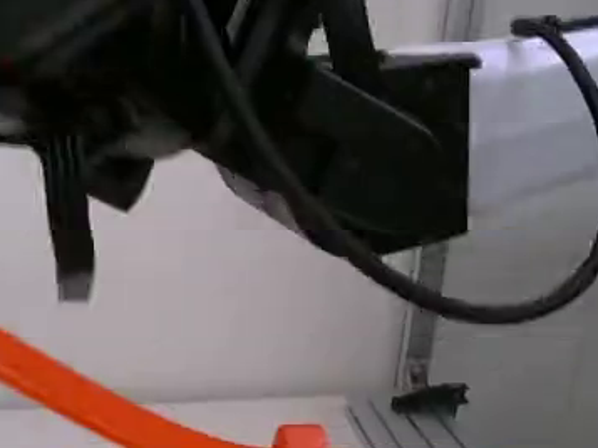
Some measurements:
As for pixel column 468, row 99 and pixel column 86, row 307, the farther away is pixel column 86, row 307.
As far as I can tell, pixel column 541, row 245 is 956 millimeters from the camera.
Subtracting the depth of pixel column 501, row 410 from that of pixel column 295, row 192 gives -852 millimeters.
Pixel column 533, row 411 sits 1043 millimeters from the camera.
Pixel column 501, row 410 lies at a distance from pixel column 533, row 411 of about 62 millimeters.
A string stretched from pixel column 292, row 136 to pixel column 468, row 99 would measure 64 millimeters.
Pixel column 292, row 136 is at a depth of 178 millimeters.
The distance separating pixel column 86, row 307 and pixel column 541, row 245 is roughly 646 millimeters.
